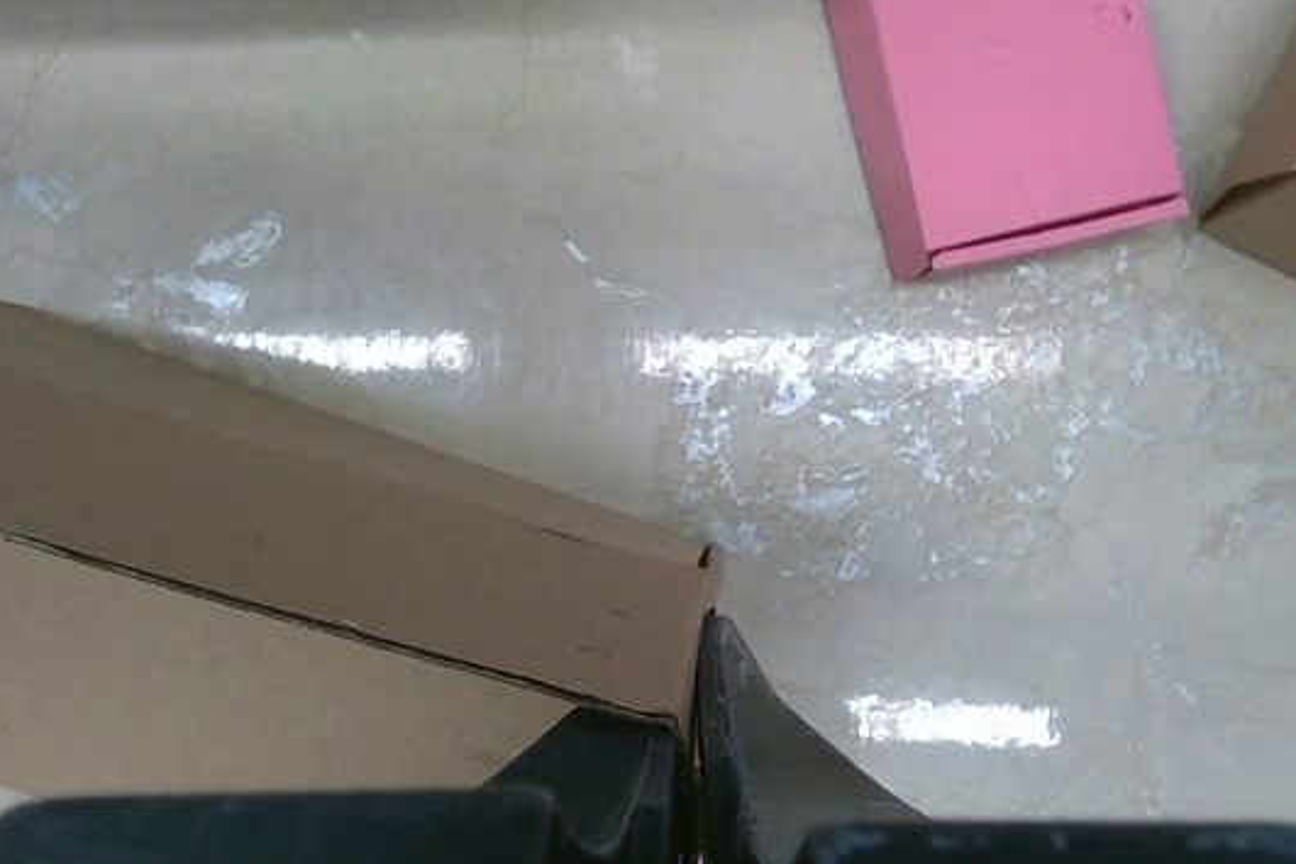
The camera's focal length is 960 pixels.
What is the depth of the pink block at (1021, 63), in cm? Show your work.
True size ≈ 9.2 cm
Edge pixels: (847, 101), (1150, 36)
Size in the image = √((1150 - 847)² + (101 - 36)²) = 310 px
Depth = focal length × true size / size in the image = 960 × 9.2 / 310 = 28.5 cm
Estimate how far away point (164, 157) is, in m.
0.33
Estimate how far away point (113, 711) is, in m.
0.15
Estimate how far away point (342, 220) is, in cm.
33.1
